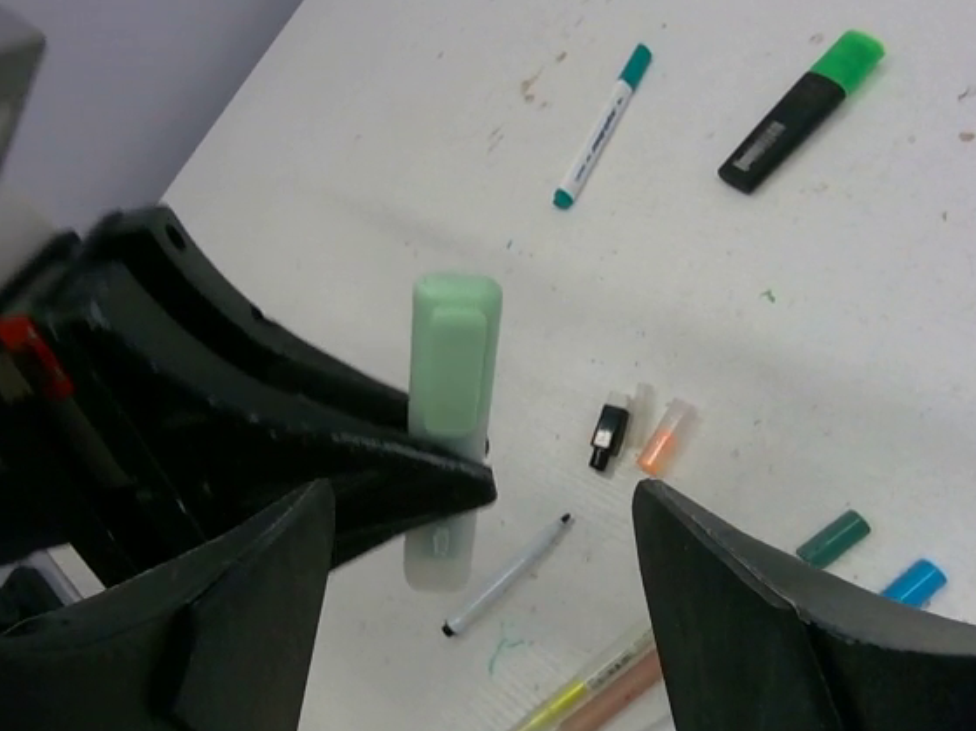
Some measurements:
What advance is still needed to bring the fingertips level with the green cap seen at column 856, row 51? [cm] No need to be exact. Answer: 29 cm
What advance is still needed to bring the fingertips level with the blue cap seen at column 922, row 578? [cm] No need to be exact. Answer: 3 cm
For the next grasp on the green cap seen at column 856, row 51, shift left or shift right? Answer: Right
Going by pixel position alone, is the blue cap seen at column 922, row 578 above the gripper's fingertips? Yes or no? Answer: No
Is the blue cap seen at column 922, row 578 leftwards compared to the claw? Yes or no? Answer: No
